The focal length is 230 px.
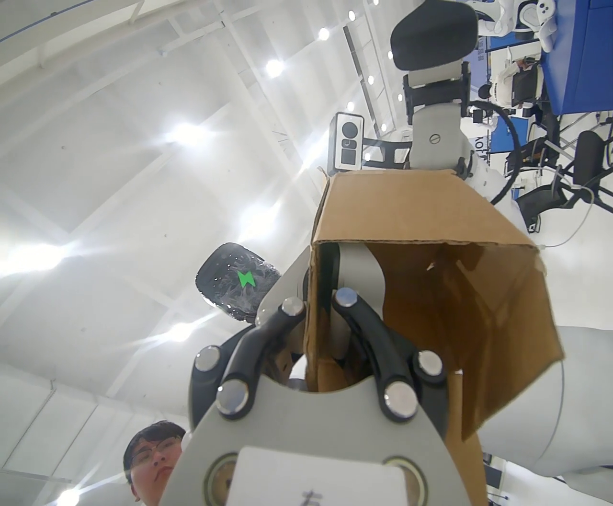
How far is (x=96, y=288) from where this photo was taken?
2.748m

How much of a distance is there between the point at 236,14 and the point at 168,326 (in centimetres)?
481.3

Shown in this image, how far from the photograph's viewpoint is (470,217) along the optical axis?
0.098 m

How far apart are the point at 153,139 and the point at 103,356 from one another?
305.9 centimetres

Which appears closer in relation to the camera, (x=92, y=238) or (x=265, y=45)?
(x=92, y=238)

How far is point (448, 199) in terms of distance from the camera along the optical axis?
11.4cm

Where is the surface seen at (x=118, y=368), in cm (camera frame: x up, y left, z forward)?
(-186.1, 285.8, 301.9)

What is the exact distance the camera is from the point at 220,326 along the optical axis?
12.140ft

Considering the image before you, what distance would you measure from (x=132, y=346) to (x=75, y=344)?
0.680 meters

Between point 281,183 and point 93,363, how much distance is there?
3876 millimetres

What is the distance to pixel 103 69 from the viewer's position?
2411mm

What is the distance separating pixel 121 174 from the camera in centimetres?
270.0

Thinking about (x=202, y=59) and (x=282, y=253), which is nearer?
(x=202, y=59)

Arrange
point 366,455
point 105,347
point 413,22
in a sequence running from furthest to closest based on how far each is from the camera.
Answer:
point 105,347 → point 413,22 → point 366,455

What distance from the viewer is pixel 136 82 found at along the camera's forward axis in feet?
8.604

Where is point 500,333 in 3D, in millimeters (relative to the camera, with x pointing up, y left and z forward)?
(-43, -86, 103)

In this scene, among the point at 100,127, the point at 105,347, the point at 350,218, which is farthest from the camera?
the point at 105,347

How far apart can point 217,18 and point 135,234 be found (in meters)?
3.277

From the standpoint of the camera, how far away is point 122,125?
103.20 inches

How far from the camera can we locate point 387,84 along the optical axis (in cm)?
528.4

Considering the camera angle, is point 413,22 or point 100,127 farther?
point 100,127

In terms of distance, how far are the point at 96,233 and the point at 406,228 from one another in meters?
3.758

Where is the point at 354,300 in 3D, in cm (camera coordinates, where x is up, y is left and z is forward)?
(-2.2, -1.5, 8.5)
